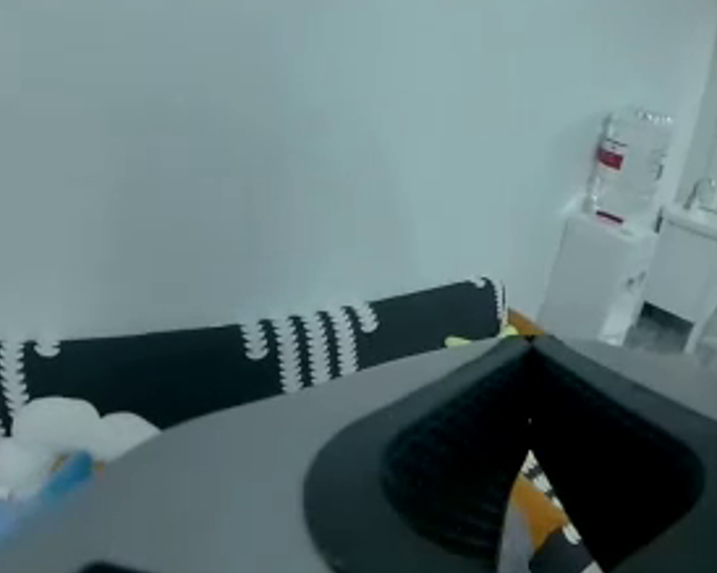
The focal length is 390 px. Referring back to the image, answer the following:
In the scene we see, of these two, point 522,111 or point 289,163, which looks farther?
point 522,111

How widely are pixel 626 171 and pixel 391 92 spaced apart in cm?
100.0

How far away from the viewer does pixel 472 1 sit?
786 mm

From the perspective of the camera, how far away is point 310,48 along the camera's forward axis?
28.50 inches

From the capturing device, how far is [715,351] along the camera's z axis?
2.153 meters

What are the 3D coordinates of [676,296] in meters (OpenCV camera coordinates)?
(1.980, 0.220, 2.088)

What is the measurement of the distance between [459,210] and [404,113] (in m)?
0.351

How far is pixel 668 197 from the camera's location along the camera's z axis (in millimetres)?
1961

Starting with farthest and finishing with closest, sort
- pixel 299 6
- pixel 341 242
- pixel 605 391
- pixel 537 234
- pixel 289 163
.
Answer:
pixel 537 234
pixel 341 242
pixel 289 163
pixel 299 6
pixel 605 391

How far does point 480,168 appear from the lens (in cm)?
107.1

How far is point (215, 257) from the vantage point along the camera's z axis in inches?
34.53

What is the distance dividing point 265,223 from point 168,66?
360mm

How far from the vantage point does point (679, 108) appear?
5.080ft

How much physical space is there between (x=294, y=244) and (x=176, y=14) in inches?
20.37

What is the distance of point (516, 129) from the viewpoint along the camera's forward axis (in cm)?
106.3

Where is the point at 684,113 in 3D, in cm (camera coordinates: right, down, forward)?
(186.6, -91.5, 162.0)

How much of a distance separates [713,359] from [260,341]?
2.815m

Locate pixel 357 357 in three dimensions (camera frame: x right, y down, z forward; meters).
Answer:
(-0.005, 0.170, 1.042)

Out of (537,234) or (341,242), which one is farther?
(537,234)

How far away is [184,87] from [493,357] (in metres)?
0.764

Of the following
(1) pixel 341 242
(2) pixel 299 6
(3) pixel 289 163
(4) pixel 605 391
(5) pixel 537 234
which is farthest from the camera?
(5) pixel 537 234

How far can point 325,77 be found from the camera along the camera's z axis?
2.524 ft
